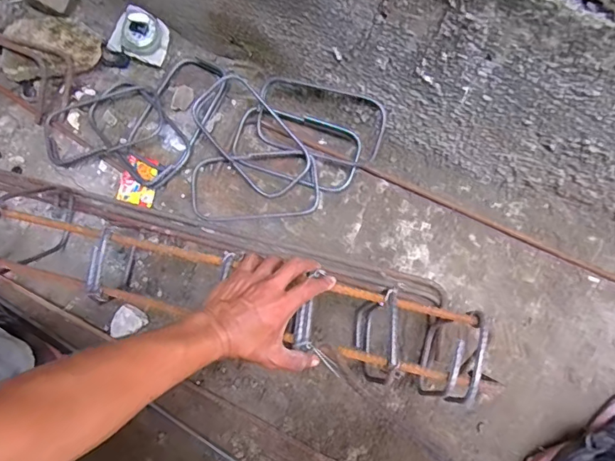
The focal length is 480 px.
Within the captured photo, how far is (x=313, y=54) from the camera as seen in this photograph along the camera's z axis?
70.7 centimetres

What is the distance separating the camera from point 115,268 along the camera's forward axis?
29.40 inches

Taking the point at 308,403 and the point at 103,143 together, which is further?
the point at 103,143

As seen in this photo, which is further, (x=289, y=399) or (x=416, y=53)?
(x=289, y=399)

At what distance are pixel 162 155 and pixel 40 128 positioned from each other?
22.3 centimetres

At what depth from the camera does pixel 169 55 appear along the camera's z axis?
816 mm

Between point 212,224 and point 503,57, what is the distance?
0.460 m

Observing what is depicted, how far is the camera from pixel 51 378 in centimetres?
32.7

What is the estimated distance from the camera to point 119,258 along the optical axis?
0.752m

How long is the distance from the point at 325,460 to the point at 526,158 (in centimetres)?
52.5

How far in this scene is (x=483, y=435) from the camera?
730 millimetres

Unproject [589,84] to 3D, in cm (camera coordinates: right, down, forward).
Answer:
(30.7, -16.0, 56.0)

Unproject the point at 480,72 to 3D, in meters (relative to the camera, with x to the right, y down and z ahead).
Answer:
(0.207, -0.191, 0.603)

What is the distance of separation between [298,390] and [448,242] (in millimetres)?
334

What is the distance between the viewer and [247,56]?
79.1cm

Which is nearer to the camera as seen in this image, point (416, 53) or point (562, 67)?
point (562, 67)

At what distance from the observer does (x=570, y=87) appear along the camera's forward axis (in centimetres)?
57.3

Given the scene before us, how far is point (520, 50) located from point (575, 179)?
0.260 m

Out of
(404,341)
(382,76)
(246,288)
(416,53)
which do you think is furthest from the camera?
(404,341)

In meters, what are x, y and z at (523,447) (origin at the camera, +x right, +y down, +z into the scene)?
(0.310, 0.316, 0.734)

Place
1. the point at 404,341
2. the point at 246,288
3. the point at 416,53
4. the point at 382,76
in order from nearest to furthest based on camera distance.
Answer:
the point at 246,288 < the point at 416,53 < the point at 382,76 < the point at 404,341

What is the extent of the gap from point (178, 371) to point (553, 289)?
614 millimetres

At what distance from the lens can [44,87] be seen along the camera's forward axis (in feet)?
2.550
